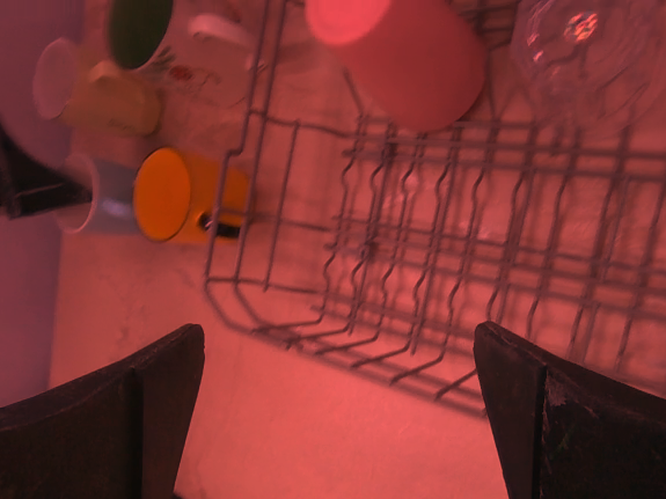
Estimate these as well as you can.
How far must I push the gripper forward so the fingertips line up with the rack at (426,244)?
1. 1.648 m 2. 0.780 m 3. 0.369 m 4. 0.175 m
4.
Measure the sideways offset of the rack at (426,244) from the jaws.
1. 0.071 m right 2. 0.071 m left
1.
